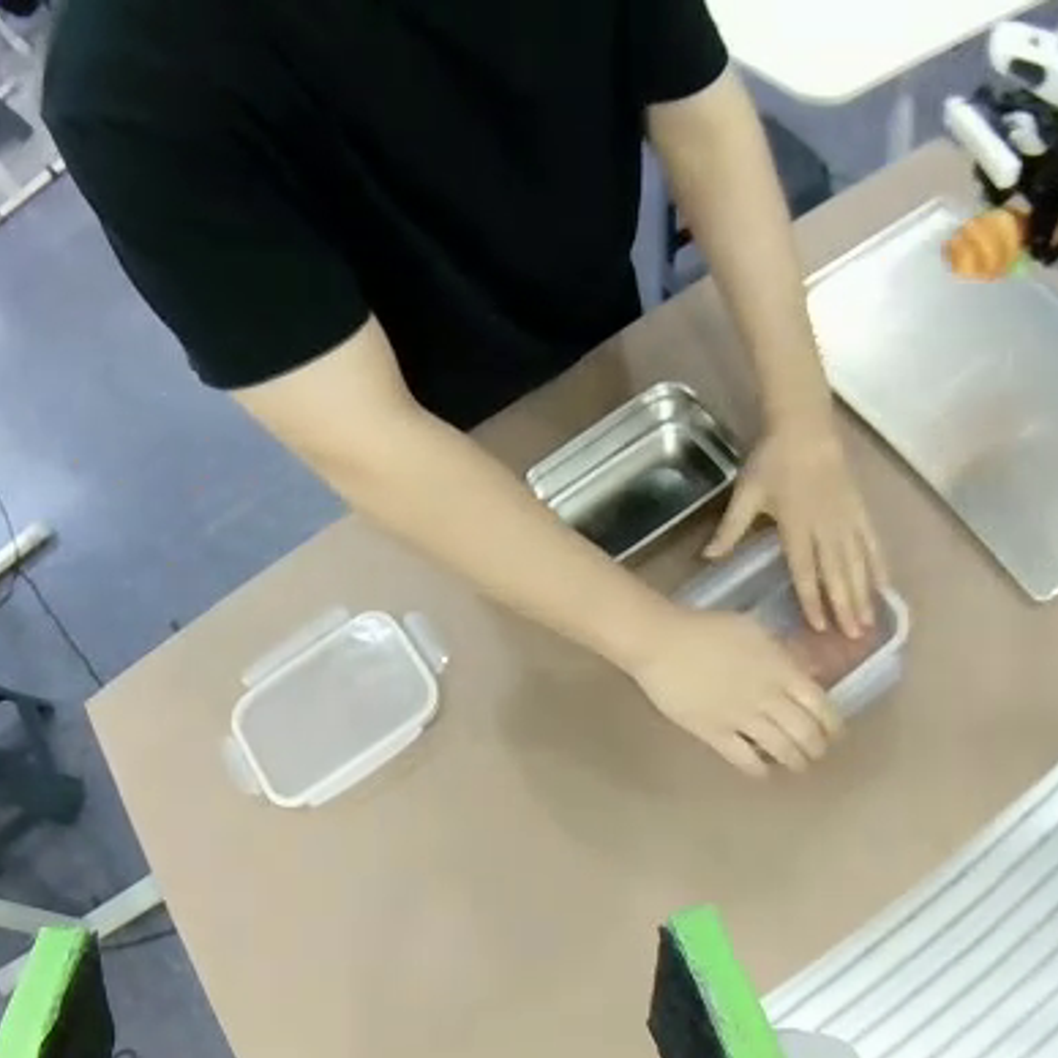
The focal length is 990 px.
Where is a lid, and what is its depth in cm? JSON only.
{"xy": [344, 696], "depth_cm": 91.3}
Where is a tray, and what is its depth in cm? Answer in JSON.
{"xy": [1048, 434], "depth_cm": 77.0}
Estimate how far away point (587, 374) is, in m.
0.95
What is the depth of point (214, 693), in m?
0.96
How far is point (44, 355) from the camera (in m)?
2.67
